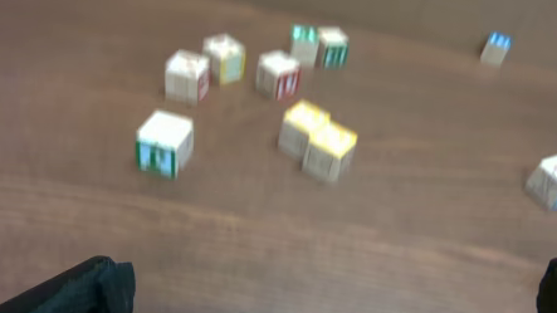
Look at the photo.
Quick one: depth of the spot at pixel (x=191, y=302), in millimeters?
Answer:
235 millimeters
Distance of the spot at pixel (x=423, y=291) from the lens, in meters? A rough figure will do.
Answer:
0.26 meters
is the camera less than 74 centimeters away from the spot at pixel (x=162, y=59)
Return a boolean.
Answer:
True
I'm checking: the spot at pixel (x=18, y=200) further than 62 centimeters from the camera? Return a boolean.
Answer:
False
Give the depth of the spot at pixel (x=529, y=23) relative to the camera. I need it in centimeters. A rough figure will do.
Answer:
54 centimeters
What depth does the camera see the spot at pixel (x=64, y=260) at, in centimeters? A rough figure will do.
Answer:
24 centimeters
